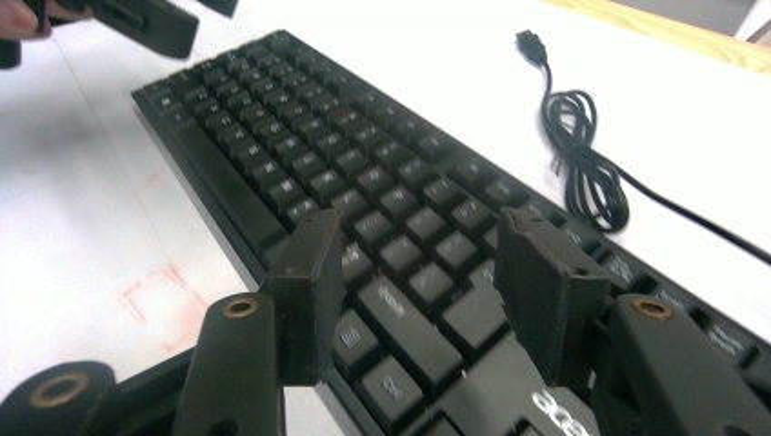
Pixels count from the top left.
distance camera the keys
Approx. 15.5 centimeters

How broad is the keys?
Approx. 1.7 centimeters

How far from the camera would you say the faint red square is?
Approx. 18.2 centimeters

